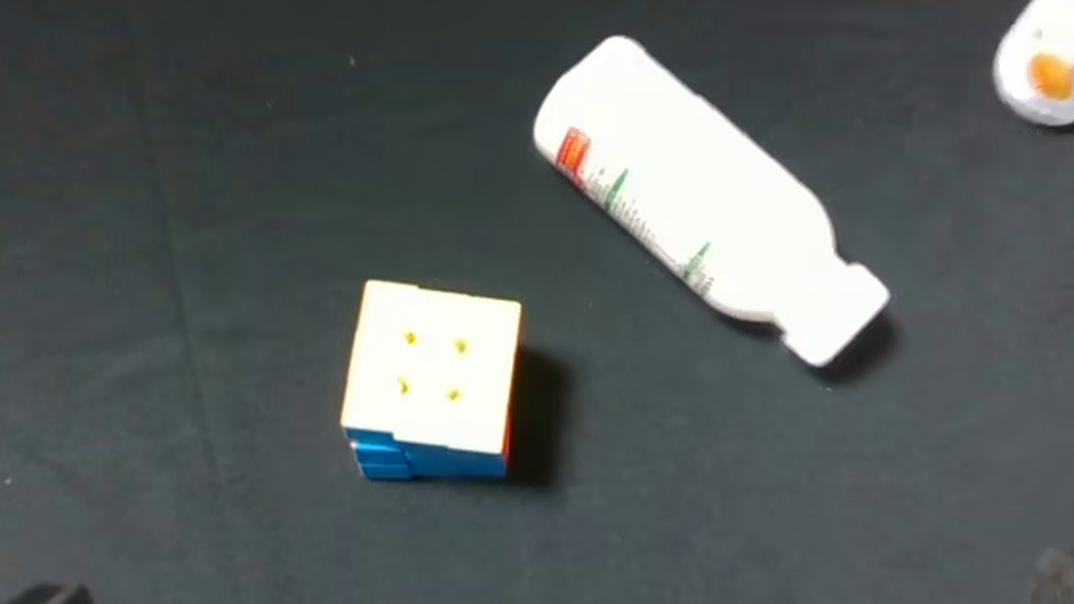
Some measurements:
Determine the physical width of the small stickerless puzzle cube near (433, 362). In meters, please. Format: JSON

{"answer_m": 0.057}

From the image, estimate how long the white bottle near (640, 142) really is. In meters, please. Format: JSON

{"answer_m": 0.148}

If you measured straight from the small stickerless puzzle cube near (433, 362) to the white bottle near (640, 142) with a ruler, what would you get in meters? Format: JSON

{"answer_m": 0.121}

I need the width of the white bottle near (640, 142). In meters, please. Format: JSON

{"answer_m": 0.055}

